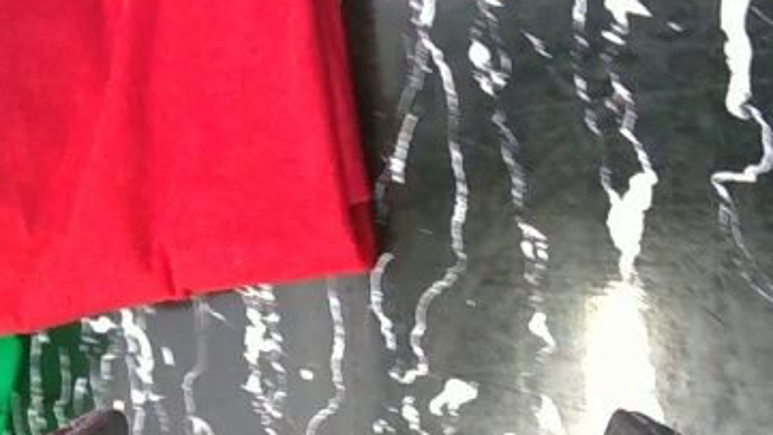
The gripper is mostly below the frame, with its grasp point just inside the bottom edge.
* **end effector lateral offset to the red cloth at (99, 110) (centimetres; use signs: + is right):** -12.5
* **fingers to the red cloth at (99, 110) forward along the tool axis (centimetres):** 24.8
